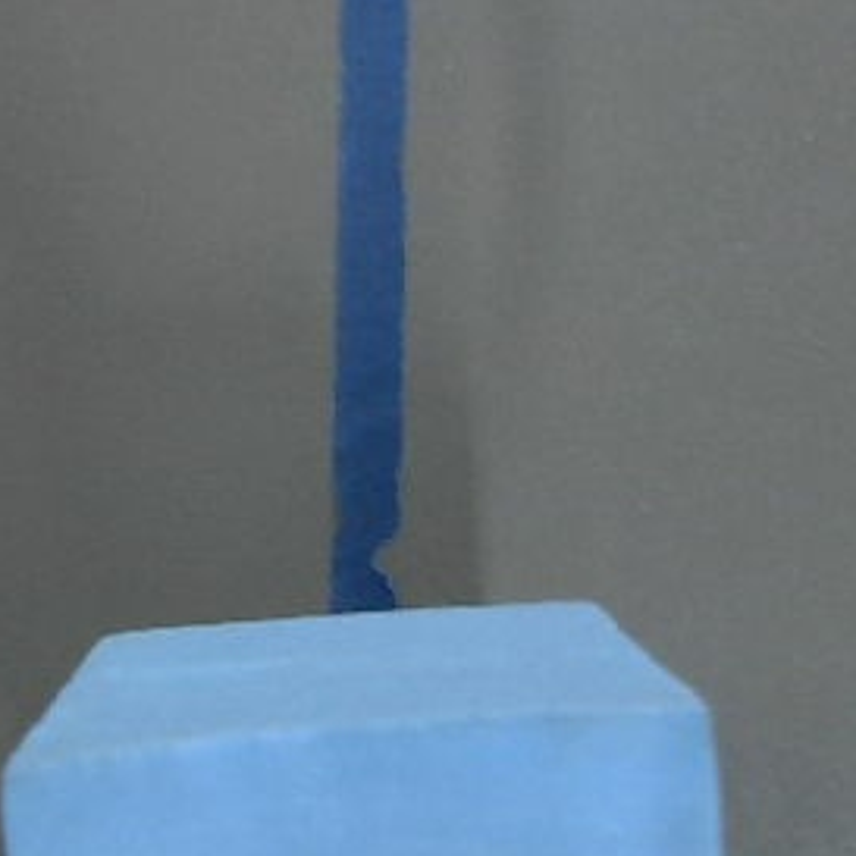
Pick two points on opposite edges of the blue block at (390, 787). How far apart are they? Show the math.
Actual span ≈ 6.6 cm
Opposite edges: (4, 787), (716, 787)
Apparent span = 716 - 4 = 712 px
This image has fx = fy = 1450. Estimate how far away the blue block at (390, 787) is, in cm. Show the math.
Depth = focal length * actual span / apparent span = 1450 * 6.6 / 712 = 13.4 cm
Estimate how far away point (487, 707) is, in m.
0.14
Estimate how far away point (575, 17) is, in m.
0.21
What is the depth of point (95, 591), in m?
0.21
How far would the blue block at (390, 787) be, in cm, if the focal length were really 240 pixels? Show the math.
Depth = focal length * actual span / apparent span = 240 * 6.6 / 712 = 2.2 cm
